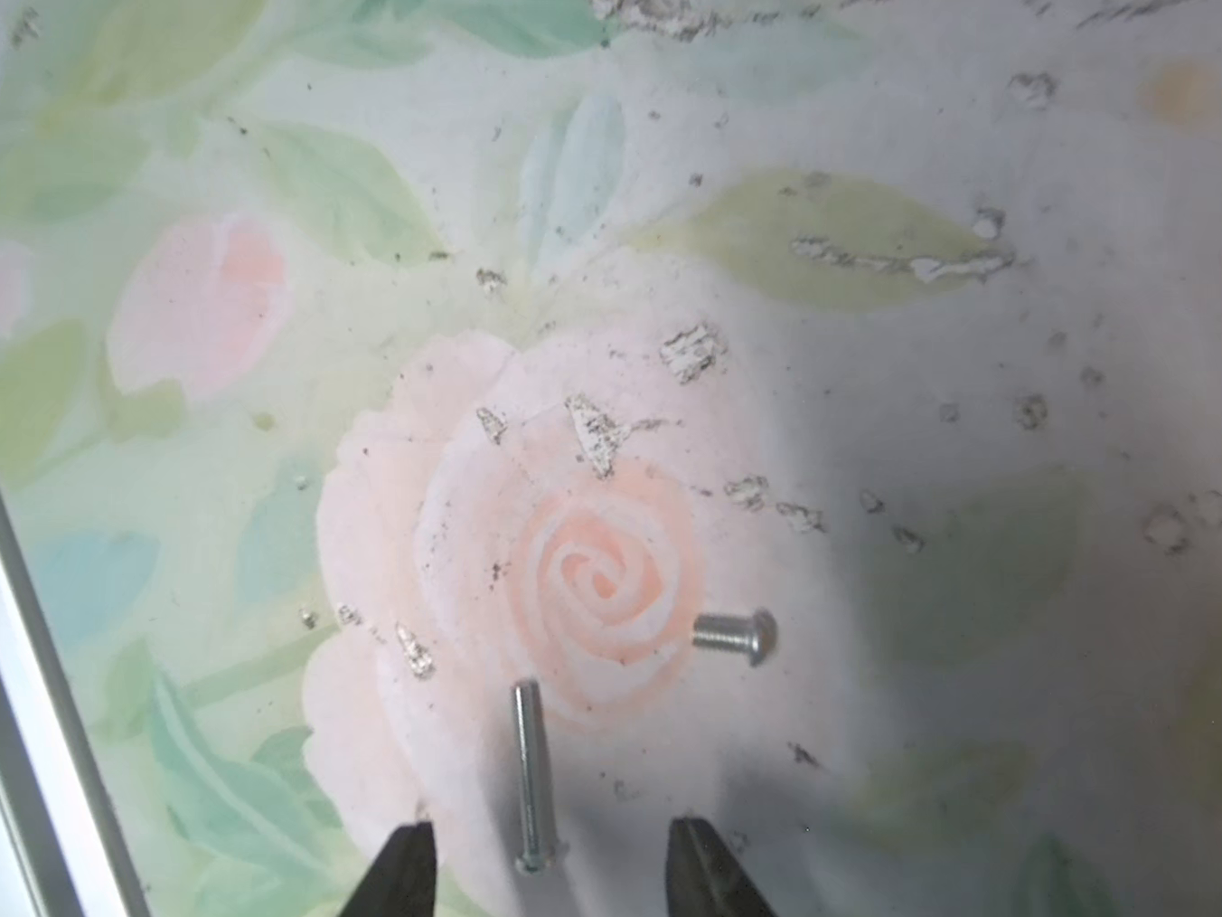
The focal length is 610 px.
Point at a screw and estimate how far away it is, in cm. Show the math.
Location: (747, 635)
Edge pixels: (697, 617), (775, 643)
Span in pixels = sqrt((775 - 697)^2 + (643 - 617)^2) = 82 px
True span ≈ 1.6 cm
Depth = focal length * true span / span in pixels = 610 * 1.6 / 82 = 11.9 cm
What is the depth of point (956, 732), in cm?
11.5
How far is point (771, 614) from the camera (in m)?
0.118
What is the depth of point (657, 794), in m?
0.118
